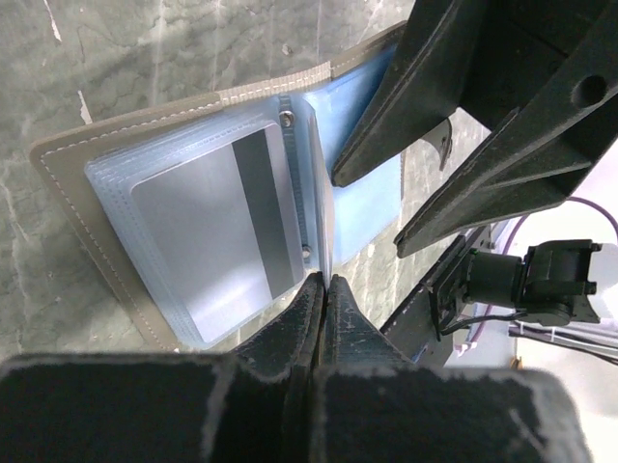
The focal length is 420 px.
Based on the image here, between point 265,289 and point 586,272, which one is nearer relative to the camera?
point 265,289

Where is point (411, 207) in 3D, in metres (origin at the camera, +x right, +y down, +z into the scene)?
(0.096, -0.022, 0.380)

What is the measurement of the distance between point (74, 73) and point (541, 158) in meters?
0.17

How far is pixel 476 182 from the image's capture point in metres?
0.14

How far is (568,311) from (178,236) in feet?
1.32

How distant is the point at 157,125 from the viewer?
13.8 cm

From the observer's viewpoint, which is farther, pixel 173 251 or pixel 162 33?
pixel 162 33

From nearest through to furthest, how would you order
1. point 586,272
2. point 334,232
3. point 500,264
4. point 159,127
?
point 159,127
point 334,232
point 586,272
point 500,264

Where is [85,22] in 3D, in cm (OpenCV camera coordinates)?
(-7.8, -7.4, 15.4)

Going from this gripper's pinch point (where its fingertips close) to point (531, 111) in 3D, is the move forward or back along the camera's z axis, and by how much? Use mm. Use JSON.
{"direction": "back", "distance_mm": 24}

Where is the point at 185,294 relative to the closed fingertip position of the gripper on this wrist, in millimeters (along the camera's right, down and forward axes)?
(-53, 5, 10)

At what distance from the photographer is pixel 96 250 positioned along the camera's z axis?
14.7cm

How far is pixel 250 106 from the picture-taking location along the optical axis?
0.15m

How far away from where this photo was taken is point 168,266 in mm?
149

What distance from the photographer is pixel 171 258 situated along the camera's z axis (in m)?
0.15

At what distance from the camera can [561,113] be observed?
12.0cm

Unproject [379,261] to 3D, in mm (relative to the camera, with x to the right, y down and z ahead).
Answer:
(58, 25, 339)

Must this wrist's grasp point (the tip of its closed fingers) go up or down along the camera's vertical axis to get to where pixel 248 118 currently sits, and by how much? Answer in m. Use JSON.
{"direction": "up", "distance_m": 0.057}

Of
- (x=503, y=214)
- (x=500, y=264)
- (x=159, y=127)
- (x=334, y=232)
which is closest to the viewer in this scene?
(x=159, y=127)

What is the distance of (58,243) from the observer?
15.4 centimetres

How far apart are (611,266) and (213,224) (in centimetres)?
39.5

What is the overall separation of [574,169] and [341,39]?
0.18 m

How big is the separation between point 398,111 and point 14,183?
0.441 ft

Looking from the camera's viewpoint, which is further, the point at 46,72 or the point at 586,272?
the point at 586,272

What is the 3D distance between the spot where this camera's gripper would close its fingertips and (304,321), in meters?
0.05

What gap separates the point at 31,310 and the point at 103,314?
0.03m

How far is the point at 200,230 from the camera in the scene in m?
0.15
